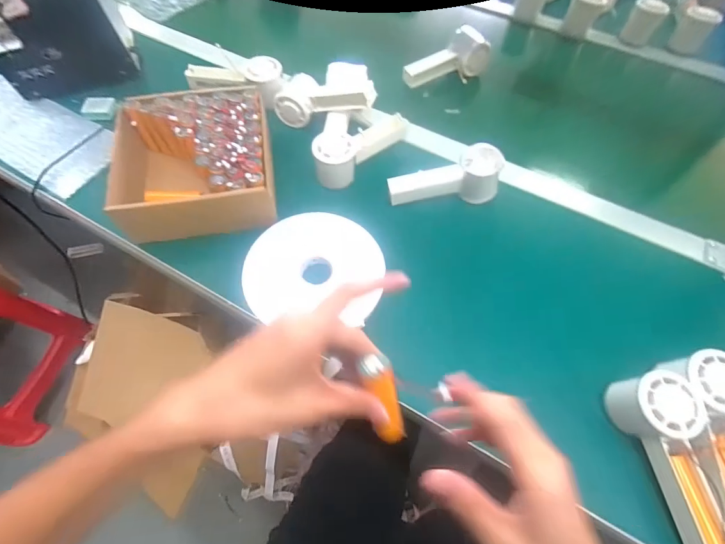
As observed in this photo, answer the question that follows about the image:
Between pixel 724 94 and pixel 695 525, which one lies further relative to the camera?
pixel 724 94

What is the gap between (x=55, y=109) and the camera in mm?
578

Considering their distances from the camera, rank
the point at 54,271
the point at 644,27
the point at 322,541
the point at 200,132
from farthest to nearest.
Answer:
the point at 54,271
the point at 644,27
the point at 322,541
the point at 200,132

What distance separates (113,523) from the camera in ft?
3.167

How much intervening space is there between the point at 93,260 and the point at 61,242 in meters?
0.116

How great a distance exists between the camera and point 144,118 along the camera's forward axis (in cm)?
48.2

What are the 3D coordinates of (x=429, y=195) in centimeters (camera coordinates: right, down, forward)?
(9.1, -10.4, 49.5)

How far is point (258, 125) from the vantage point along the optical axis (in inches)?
18.80

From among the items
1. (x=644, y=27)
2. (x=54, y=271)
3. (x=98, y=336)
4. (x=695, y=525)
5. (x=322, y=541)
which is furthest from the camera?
(x=54, y=271)

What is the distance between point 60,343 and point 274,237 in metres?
0.934

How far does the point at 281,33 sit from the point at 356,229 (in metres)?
1.406

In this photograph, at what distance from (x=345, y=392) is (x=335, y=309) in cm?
5.5

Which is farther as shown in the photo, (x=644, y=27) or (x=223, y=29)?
(x=223, y=29)

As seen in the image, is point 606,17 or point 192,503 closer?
point 606,17

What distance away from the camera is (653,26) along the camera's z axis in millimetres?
669

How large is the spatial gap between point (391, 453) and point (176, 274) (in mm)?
428

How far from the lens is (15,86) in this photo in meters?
0.560

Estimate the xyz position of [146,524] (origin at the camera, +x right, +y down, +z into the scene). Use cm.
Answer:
(-58.8, 68.6, 99.4)

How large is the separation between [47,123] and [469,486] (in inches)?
29.15

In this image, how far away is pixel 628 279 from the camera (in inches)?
19.87

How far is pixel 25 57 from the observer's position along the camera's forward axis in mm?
535

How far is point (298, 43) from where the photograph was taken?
1486 mm

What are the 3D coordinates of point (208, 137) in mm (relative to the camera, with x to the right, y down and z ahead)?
(-193, -170, 460)
